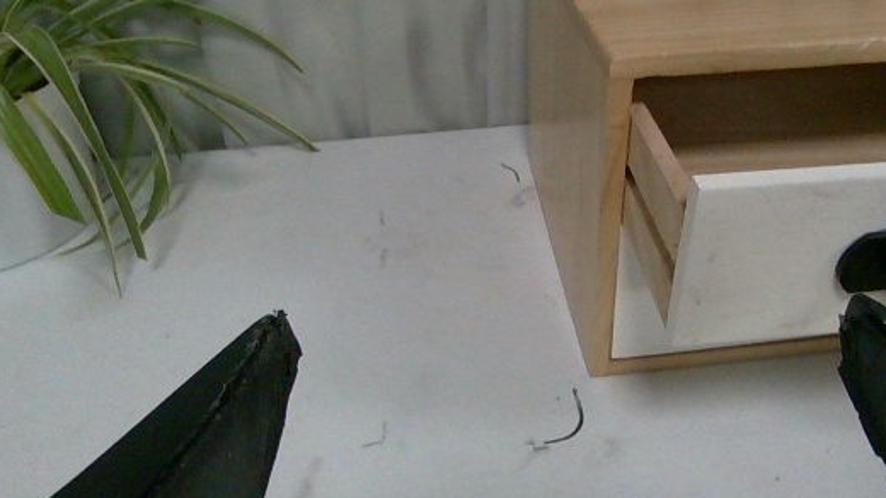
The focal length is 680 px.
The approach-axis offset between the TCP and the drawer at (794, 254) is 4.8 inches.
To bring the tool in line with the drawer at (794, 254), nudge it right.
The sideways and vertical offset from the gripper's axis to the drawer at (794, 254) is 4.2 inches to the right and 3.4 inches down.
